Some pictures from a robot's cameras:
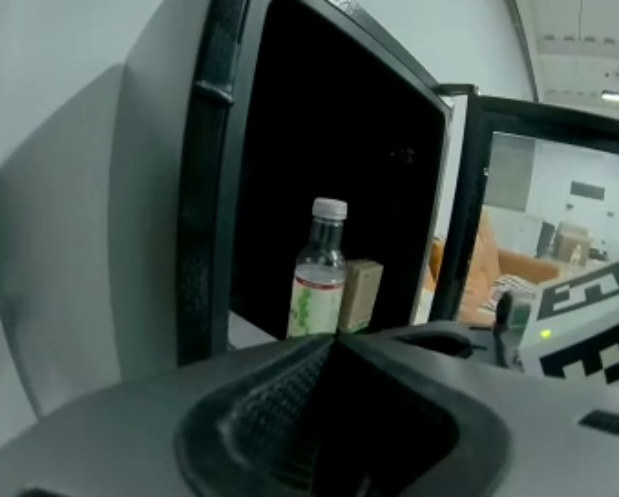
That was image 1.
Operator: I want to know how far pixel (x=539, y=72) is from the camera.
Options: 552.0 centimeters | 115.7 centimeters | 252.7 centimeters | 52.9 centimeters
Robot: 252.7 centimeters
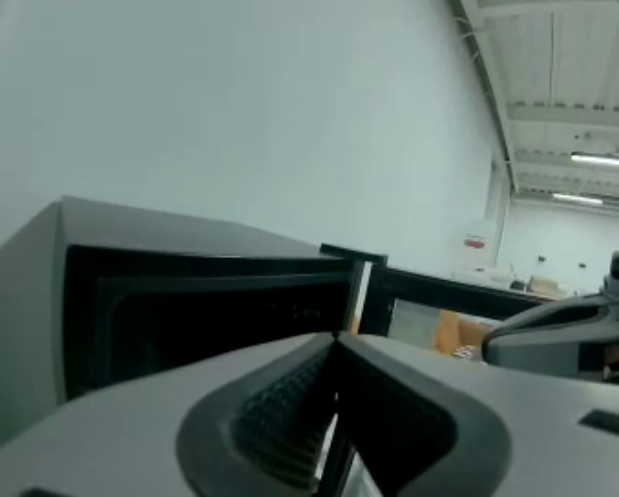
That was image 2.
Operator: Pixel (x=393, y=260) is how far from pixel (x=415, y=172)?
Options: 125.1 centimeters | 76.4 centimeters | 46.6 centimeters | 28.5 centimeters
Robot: 46.6 centimeters
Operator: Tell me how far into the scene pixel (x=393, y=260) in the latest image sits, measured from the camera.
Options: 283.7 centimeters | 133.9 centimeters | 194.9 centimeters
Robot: 133.9 centimeters
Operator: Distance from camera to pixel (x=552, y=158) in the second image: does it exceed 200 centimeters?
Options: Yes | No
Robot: Yes
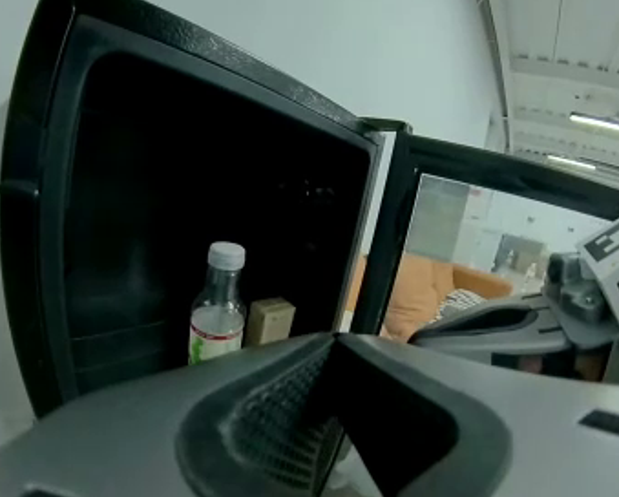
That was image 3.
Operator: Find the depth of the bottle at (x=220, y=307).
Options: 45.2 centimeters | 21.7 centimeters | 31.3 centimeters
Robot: 31.3 centimeters
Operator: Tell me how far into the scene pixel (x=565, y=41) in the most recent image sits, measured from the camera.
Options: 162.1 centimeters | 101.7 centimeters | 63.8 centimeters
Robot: 162.1 centimeters
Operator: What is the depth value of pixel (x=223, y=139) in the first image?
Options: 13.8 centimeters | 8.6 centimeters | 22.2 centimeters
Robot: 13.8 centimeters
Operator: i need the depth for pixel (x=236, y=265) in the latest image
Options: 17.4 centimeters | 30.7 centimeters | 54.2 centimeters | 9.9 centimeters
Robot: 30.7 centimeters
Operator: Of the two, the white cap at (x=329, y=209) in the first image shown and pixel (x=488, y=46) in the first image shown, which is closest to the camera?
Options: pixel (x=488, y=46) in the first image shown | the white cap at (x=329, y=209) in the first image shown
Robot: the white cap at (x=329, y=209) in the first image shown
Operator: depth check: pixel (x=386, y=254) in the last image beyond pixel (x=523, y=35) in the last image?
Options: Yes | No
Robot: No
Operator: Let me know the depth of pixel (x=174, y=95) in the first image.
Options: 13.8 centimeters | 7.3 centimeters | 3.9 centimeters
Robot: 13.8 centimeters
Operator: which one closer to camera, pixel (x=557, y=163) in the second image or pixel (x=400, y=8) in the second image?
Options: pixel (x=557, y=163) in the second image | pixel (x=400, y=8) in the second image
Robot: pixel (x=400, y=8) in the second image
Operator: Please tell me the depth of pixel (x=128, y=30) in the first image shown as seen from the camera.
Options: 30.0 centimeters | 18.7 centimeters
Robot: 30.0 centimeters
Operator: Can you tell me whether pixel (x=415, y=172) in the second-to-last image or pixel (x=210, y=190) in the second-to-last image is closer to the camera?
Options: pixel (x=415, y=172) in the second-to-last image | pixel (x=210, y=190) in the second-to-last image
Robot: pixel (x=210, y=190) in the second-to-last image
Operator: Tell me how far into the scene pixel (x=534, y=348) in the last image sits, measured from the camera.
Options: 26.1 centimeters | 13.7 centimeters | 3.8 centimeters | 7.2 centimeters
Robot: 13.7 centimeters
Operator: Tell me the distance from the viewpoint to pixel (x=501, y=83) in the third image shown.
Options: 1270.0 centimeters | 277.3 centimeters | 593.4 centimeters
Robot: 277.3 centimeters
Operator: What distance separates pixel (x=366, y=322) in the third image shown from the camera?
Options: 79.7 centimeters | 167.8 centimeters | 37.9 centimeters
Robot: 37.9 centimeters
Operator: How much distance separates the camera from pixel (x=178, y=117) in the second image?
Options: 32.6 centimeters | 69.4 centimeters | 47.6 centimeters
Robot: 47.6 centimeters
